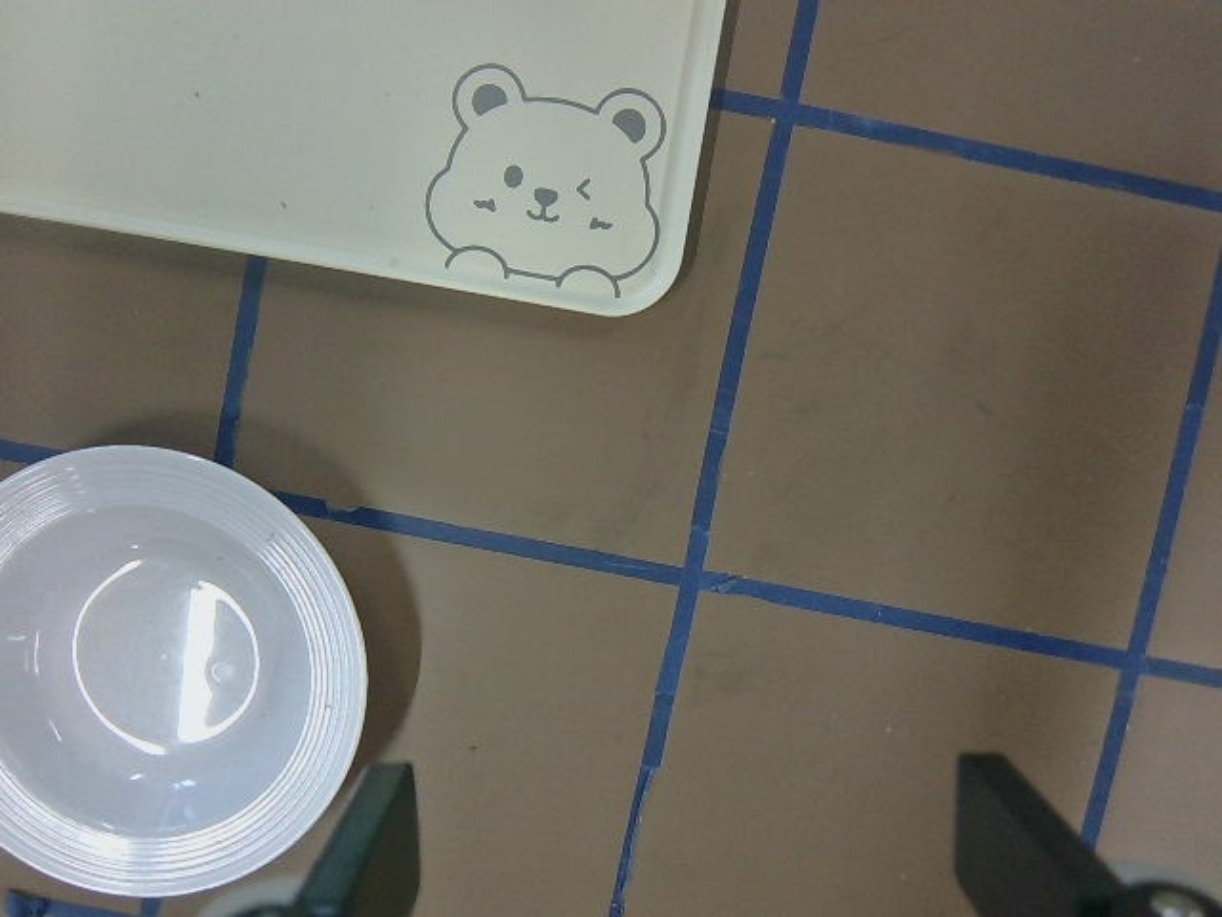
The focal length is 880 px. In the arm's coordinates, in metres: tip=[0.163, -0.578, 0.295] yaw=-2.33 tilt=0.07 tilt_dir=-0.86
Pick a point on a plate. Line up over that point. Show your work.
Plate: at (184, 650)
Where the gripper would land: (637, 560)
Error right in the picture: about -0.231 m
Error up in the picture: about -0.040 m
Picture right, in the arm's axes = (cos(yaw), sin(yaw)) = (cos(-2.33), sin(-2.33)) = (-0.688, -0.725)
Picture up, in the arm's axes = (-sin(yaw), cos(yaw)) = (0.725, -0.688)
Move = error right * picture right + error up * picture up = -0.231 * (-0.688, -0.725) + (-0.040) * (0.725, -0.688) = (0.130, 0.195) m
Target = tip + move = (0.163, -0.578) + (0.130, 0.195) = (0.293, -0.383) m
Length of the move = sqrt(0.130^2 + 0.195^2) = 0.234 m
Lined up to begin with (within 0.02 m)? 0.234 >= 0.02, so no
